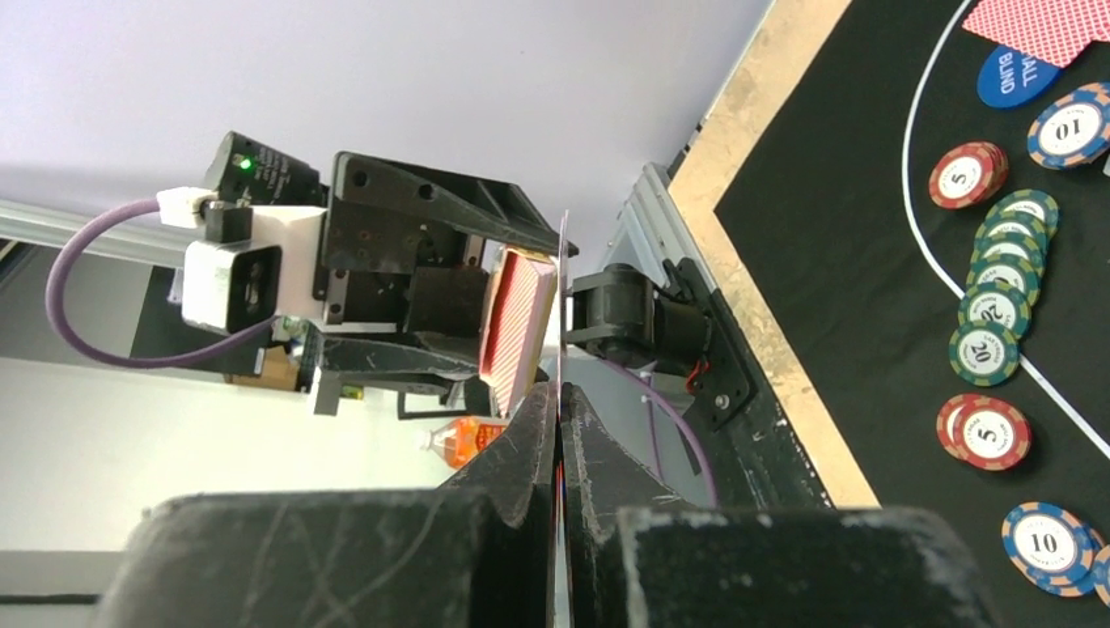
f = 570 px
the blue button @ (1015, 75) span across:
4 cm.
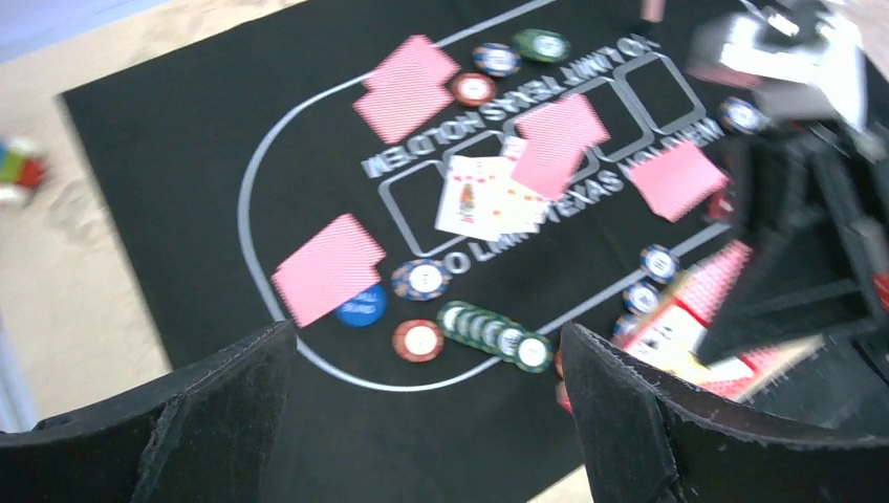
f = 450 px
the red chip @ (417, 340) span across:
5 cm.
